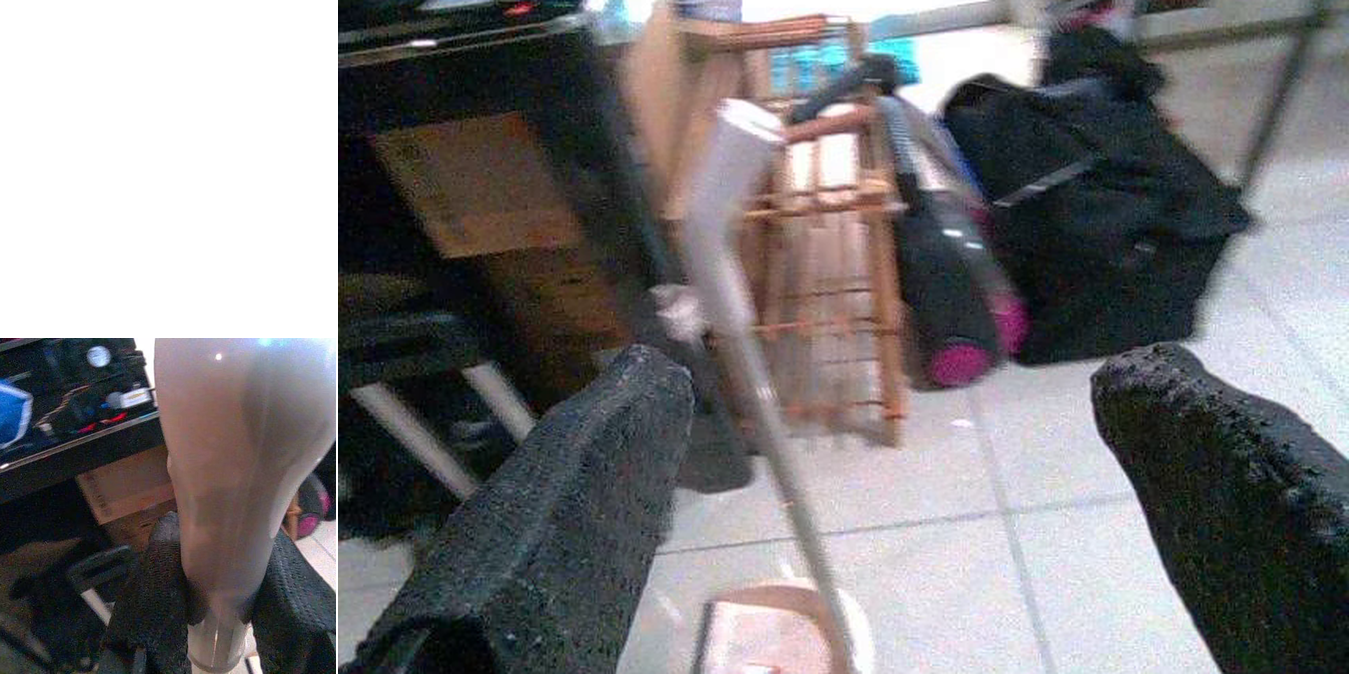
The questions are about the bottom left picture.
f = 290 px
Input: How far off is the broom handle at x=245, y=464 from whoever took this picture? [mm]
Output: 59 mm
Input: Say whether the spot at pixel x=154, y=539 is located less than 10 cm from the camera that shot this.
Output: yes
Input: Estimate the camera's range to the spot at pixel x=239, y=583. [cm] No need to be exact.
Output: 6 cm
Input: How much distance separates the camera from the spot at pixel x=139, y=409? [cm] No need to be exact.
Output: 54 cm
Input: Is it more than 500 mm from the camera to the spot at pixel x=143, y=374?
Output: yes
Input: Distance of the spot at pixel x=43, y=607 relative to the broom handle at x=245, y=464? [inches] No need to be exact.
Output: 40 in
